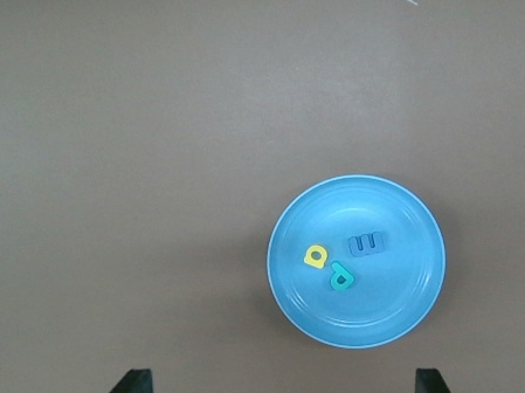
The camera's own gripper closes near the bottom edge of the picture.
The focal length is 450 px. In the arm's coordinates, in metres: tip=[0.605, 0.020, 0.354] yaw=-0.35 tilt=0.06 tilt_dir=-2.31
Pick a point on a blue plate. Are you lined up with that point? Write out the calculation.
Blue plate: pixel (414, 285)
Going straight down, the gripper lands at: (311, 217)
Gap right in the picture: about 0.116 m
Gap up in the picture: about -0.080 m
Picture right, in the arm's axes = (cos(yaw), sin(yaw)) = (cos(-0.35), sin(-0.35)) = (0.939, -0.343)
Picture up, in the arm's axes = (-sin(yaw), cos(yaw)) = (0.343, 0.939)
Move = gap right * picture right + gap up * picture up = 0.116 * (0.939, -0.343) + (-0.080) * (0.343, 0.939) = (0.081, -0.115) m
New position = tip + move = (0.605, 0.020) + (0.081, -0.115) = (0.686, -0.095) m
Distance to move = sqrt(0.081^2 + (-0.115)^2) = 0.141 m
Lined up (within 0.02 m)? 0.141 >= 0.02, so no
